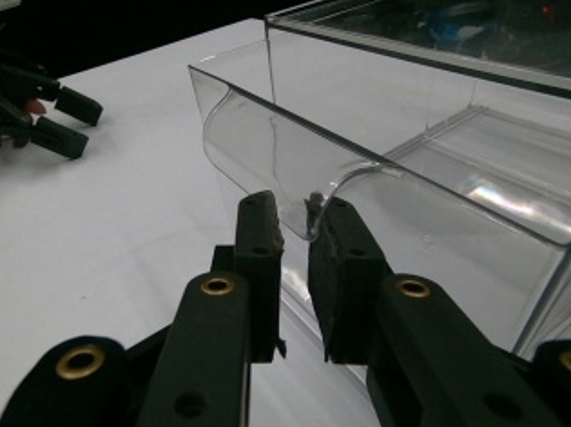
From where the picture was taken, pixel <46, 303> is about 20.7 cm away.
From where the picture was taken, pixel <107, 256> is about 23.1 cm away.
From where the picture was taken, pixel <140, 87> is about 45.1 cm away.
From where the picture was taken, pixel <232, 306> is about 6.6 cm away.
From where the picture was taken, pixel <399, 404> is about 6.9 cm away.
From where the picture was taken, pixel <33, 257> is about 23.6 cm away.
